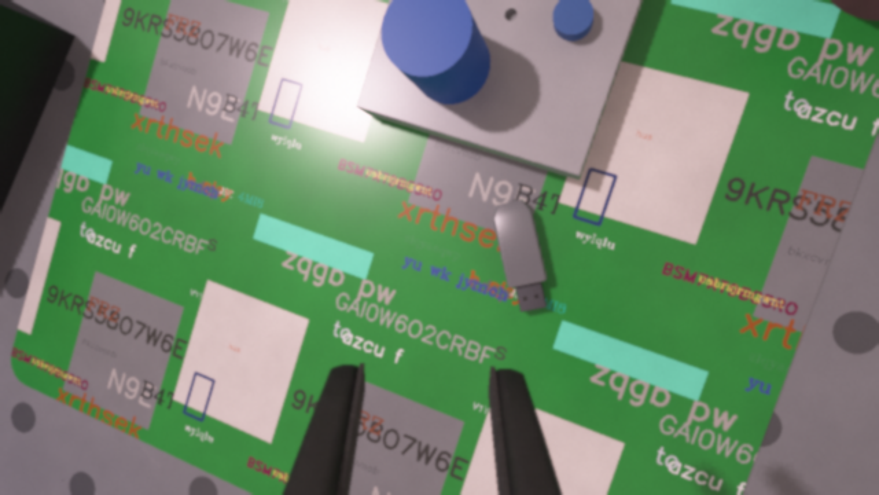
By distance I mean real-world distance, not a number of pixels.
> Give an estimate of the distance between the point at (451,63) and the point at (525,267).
~9.7 cm
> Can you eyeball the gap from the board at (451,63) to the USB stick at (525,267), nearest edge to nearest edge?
~1.7 cm
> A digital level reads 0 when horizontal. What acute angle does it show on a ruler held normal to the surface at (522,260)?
~90 degrees
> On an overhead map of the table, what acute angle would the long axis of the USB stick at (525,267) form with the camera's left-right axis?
~77 degrees
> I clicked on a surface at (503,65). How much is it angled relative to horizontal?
~0 degrees
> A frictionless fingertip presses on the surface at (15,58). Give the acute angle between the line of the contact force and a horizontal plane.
~0 degrees
